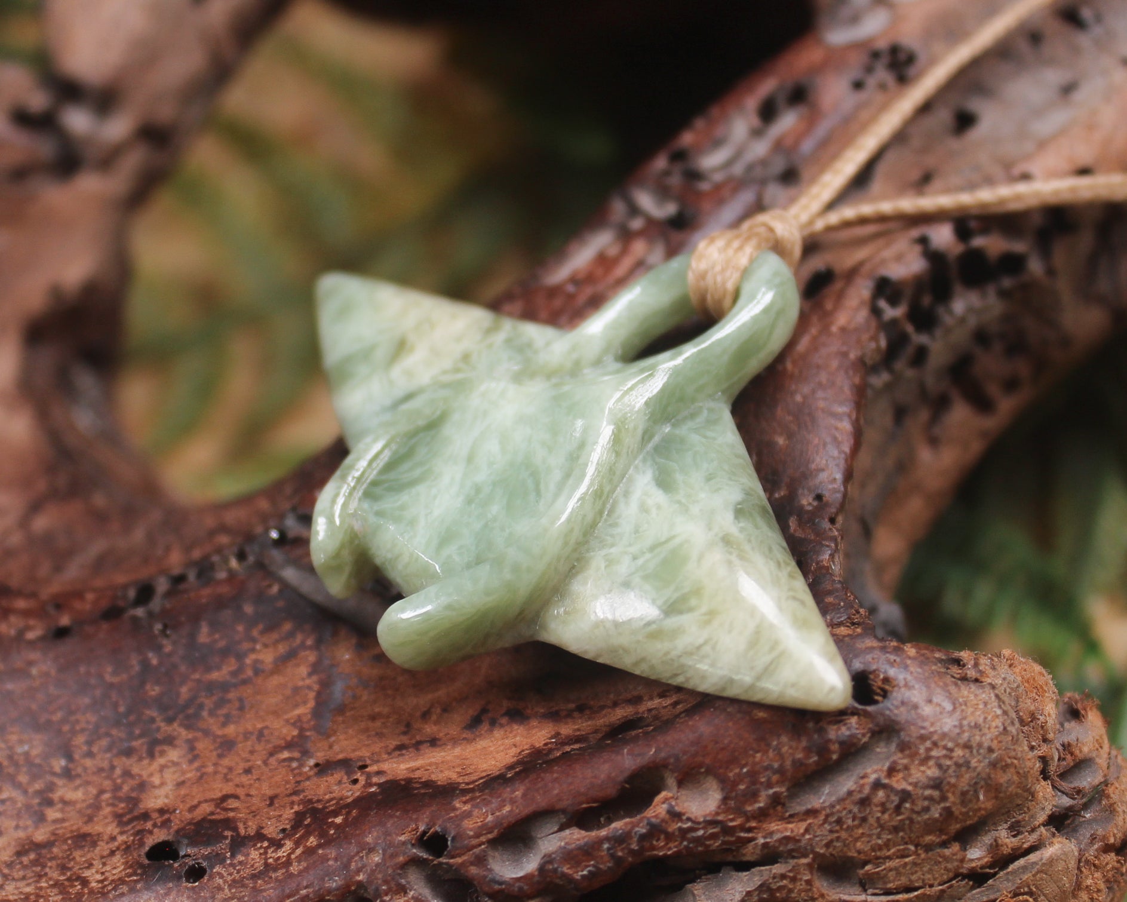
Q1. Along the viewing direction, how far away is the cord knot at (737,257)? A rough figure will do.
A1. ~4 inches

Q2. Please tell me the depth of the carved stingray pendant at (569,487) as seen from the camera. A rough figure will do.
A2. ~4 inches

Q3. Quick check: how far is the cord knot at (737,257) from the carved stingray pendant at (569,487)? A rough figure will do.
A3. ~1 inch

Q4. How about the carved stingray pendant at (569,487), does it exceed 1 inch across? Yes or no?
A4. yes

